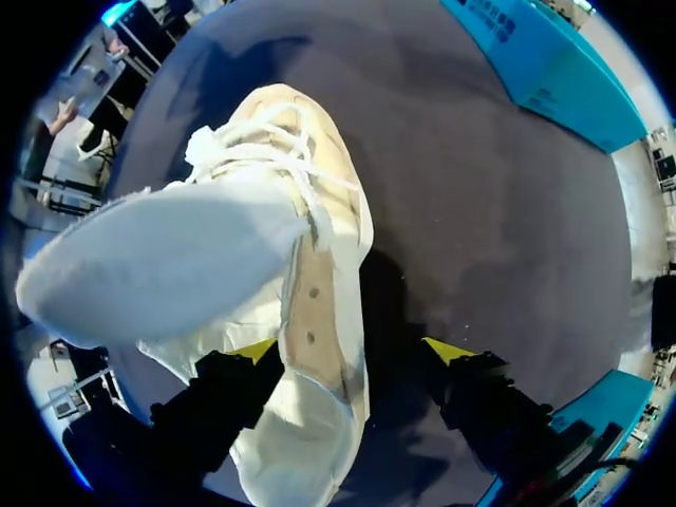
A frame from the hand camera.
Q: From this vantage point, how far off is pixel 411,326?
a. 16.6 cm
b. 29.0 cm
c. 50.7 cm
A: a. 16.6 cm
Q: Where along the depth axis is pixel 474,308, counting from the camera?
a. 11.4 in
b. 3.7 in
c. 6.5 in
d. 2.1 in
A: c. 6.5 in
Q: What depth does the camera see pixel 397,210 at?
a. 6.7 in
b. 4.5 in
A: a. 6.7 in
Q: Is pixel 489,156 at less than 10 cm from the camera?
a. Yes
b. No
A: b. No
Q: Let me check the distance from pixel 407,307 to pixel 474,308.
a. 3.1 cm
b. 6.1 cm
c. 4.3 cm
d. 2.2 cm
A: b. 6.1 cm
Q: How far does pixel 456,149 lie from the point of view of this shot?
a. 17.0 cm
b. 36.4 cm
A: a. 17.0 cm
